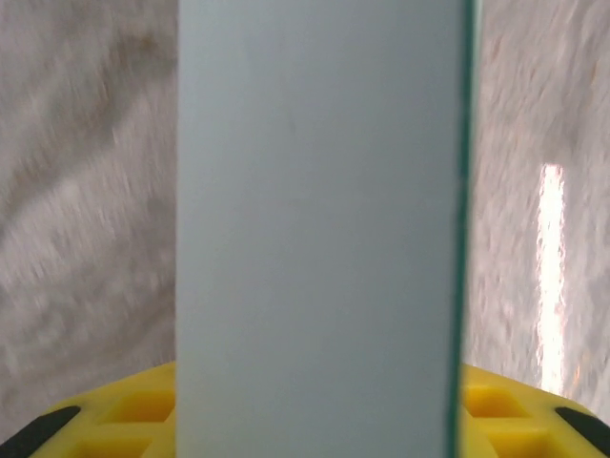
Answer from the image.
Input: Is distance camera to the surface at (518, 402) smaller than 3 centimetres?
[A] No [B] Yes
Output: A
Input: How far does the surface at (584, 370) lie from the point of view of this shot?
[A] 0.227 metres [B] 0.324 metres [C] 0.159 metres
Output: C
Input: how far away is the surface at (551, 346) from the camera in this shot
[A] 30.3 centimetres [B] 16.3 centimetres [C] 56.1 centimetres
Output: B
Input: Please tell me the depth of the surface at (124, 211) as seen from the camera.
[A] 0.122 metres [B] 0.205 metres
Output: B
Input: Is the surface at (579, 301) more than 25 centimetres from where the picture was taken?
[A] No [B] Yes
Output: A
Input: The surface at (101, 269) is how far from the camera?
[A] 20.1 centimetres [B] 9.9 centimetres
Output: A
